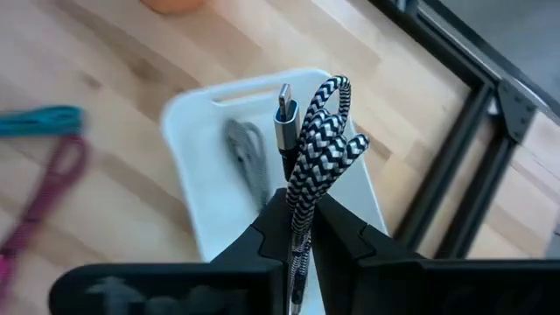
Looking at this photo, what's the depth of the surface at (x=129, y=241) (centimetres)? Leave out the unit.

24.9

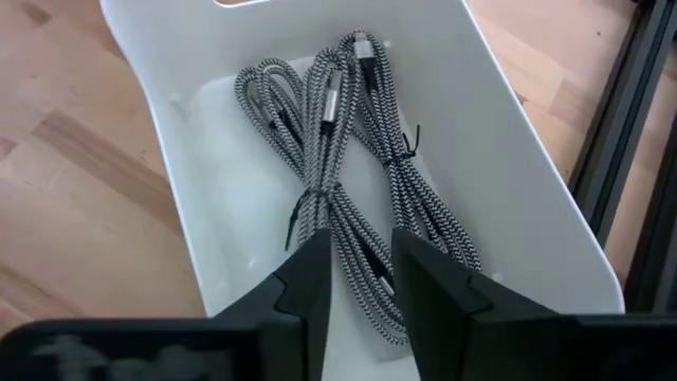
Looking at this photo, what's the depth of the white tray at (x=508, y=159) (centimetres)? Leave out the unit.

14.4

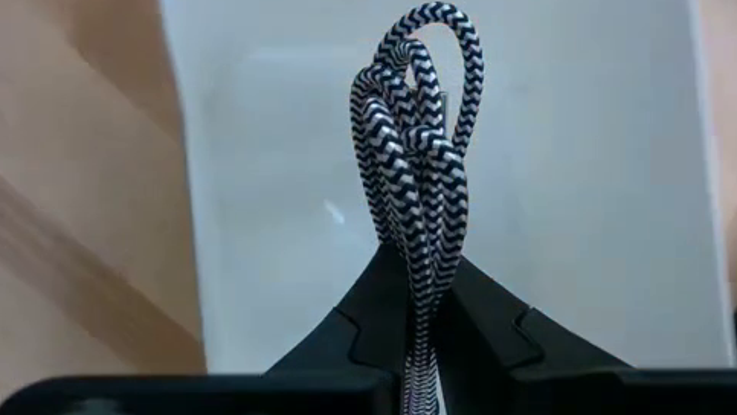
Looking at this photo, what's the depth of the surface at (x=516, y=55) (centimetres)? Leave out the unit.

20.5

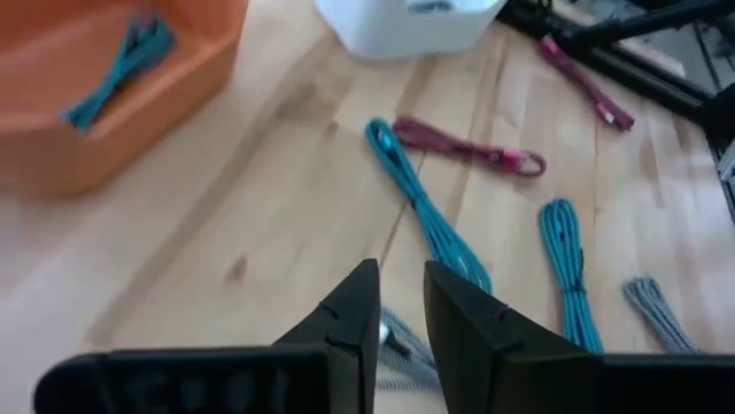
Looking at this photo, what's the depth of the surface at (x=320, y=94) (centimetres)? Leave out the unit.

33.3

